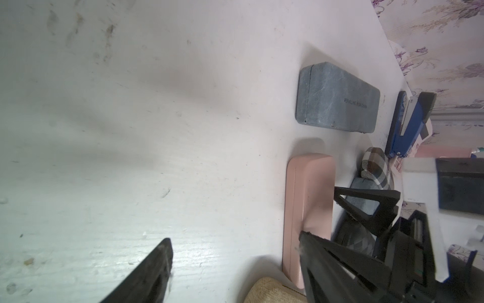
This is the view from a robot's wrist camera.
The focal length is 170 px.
Centering the tool tip on the blue-grey case at (338, 102) calls for a sideways translation of 12cm to the right.
